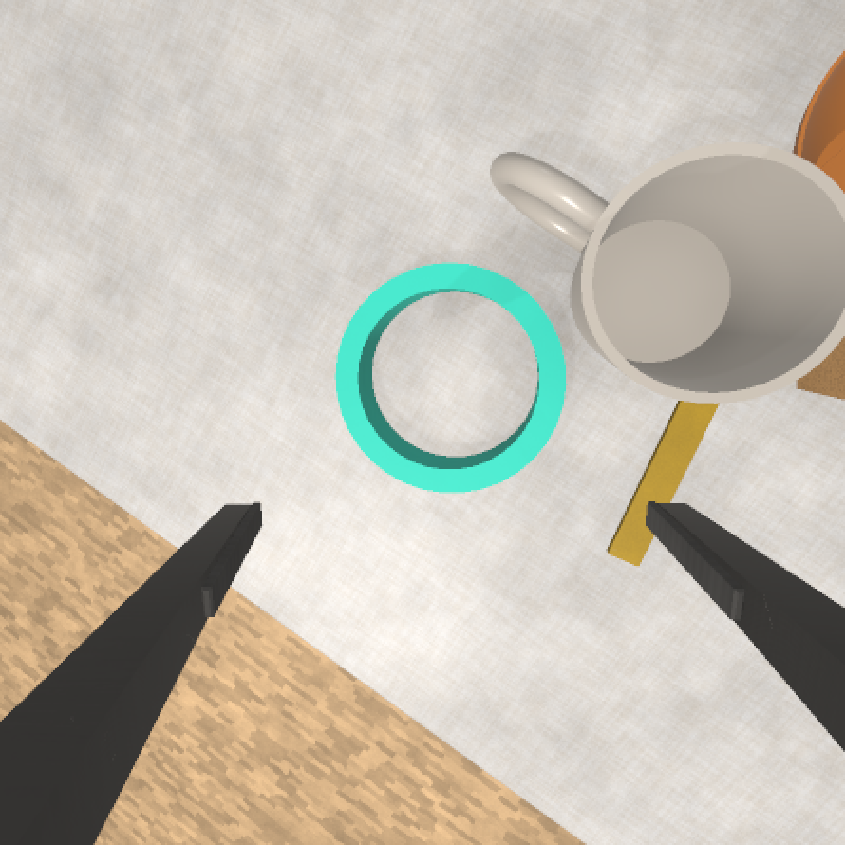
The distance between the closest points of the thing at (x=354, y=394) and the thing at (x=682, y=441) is 44 millimeters.
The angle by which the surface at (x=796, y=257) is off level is 88 degrees.
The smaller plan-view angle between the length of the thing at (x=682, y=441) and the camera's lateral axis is 69 degrees.
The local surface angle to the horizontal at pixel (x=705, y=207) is 88 degrees.
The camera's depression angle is 76 degrees.
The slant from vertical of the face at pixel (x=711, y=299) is 90 degrees.
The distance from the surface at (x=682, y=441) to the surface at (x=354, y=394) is 139 millimeters.
